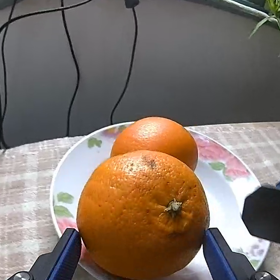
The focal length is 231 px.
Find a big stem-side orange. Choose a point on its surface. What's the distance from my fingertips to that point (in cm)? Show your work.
Where the fingertips would meet: pixel (141, 232), depth ≈ 13.1 cm
Big stem-side orange: pixel (142, 214), depth ≈ 9.9 cm
Forward = object depth - fingertip depth = 9.9 - 13.1 = -3.2 cm
Right of the fingertips ≈ 0.1 cm
Down from the fingertips ≈ -1.7 cm
Straight-line distance = sqrt(forward^2 + right^2 + down^2) = sqrt((-3.2)^2 + 0.1^2 + (-1.7)^2) = 3.6 cm
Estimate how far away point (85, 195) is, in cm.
11.1
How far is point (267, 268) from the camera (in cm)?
16.8
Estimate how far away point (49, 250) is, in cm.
15.7
